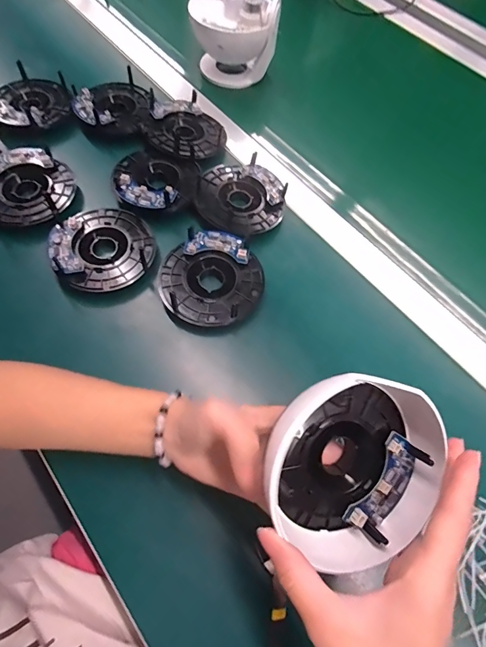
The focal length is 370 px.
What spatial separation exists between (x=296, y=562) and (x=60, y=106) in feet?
1.83

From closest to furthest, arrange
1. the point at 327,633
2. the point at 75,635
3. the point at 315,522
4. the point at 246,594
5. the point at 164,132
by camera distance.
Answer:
the point at 327,633
the point at 315,522
the point at 246,594
the point at 75,635
the point at 164,132

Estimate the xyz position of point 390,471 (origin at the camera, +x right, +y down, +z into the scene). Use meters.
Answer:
(0.096, 0.096, 0.242)

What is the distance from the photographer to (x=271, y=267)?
39.3 cm

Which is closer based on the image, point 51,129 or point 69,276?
point 69,276

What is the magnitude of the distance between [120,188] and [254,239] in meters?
0.15

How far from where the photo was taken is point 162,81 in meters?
0.82

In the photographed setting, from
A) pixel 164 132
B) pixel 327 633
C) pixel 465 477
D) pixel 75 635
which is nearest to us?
pixel 327 633

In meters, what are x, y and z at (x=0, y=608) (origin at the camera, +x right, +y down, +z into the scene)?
(-0.173, 0.204, 0.259)

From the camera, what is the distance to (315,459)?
23.6 cm

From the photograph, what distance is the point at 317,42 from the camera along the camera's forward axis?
79.5 centimetres

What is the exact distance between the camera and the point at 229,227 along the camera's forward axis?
0.39 meters

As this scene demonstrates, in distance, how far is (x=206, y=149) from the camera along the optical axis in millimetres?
450

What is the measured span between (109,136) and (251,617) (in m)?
0.52

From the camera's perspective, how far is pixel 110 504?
28.6cm

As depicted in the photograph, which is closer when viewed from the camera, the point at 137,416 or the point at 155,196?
the point at 137,416

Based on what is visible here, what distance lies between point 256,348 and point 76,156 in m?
0.35

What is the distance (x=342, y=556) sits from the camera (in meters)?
0.22

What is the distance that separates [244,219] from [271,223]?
0.03 meters

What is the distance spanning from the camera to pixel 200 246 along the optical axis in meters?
0.37

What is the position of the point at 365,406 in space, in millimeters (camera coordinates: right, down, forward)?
(79, 53, 241)

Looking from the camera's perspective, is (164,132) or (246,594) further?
(164,132)

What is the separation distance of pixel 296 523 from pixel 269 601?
8.0 cm
